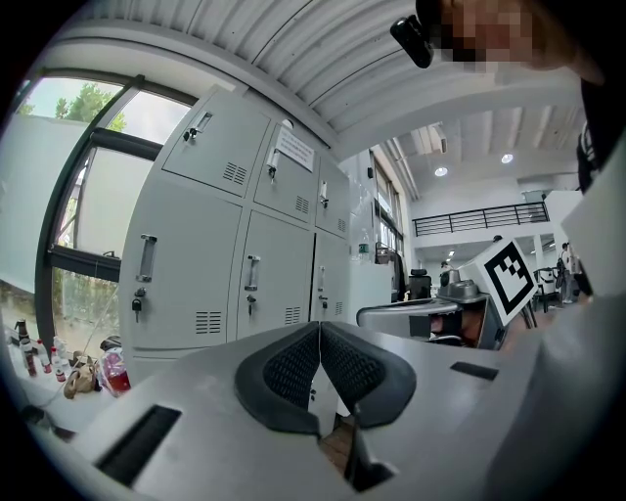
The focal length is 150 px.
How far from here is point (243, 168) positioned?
427 millimetres

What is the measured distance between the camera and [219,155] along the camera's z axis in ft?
1.209

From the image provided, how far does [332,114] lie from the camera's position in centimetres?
131.1

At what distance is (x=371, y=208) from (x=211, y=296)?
1294 mm

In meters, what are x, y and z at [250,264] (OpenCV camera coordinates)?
(-0.199, 0.045, 0.434)

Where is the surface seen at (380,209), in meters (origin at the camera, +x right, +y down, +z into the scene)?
(1.663, -1.021, 3.495)

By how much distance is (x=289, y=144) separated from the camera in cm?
57.6

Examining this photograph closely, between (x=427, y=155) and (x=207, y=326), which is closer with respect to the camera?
(x=207, y=326)

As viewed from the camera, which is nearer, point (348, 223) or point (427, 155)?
point (348, 223)

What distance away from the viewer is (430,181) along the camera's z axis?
506.6 centimetres

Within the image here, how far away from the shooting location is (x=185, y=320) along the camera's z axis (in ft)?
0.917

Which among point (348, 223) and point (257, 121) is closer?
point (257, 121)

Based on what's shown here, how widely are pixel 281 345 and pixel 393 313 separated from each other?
0.114 metres

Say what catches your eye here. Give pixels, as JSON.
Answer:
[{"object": "mezzanine railing", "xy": [480, 218]}]

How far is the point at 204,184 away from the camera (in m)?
0.342

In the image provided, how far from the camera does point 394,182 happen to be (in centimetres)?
495.1

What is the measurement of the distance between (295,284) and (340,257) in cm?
32.0

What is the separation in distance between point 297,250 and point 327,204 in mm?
292
